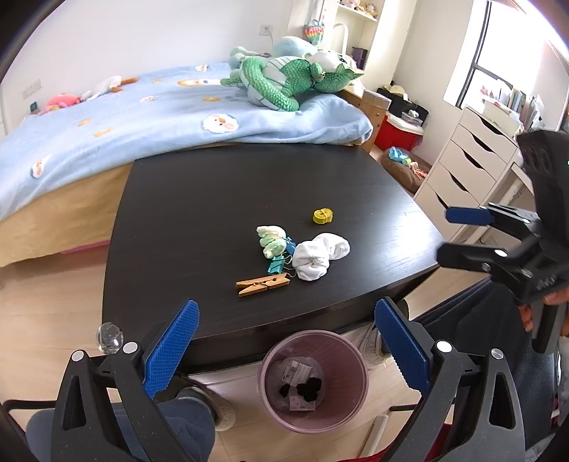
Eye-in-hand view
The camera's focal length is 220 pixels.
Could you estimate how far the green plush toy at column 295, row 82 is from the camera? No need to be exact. I'd say 0.50 m.
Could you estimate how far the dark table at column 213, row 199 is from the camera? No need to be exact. I'd say 0.33 m.
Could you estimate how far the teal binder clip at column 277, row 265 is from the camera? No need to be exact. I'd say 0.26 m.
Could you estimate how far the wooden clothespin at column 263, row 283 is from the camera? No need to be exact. I'd say 0.24 m.
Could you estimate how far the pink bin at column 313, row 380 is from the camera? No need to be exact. I'd say 0.48 m.
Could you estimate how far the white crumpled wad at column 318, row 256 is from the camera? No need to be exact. I'd say 0.25 m.
